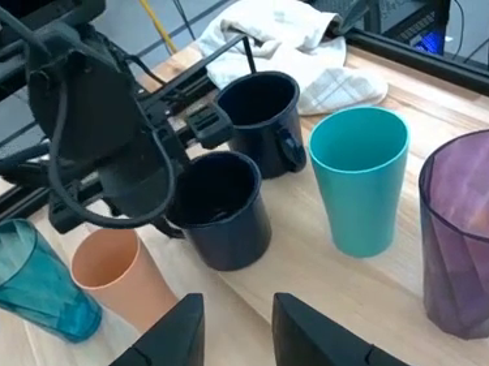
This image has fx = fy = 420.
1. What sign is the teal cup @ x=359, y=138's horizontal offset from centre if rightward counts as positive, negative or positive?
positive
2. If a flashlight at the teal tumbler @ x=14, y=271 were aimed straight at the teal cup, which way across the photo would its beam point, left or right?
right
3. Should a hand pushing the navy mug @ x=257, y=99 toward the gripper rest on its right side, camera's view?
yes
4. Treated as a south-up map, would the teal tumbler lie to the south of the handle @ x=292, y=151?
no
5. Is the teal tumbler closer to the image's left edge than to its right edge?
yes
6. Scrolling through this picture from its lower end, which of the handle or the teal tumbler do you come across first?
the teal tumbler
